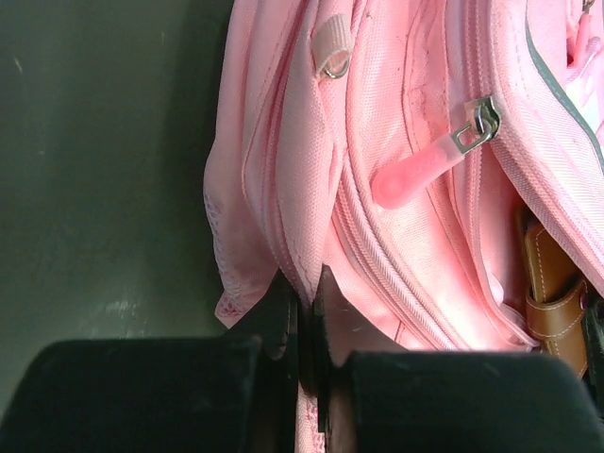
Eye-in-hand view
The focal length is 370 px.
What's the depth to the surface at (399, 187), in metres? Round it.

0.15

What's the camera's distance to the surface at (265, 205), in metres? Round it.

0.12

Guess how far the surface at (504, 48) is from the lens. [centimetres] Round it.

14

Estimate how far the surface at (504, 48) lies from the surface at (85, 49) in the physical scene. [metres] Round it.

0.15

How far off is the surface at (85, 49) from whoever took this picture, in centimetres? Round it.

13

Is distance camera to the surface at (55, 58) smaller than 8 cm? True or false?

false

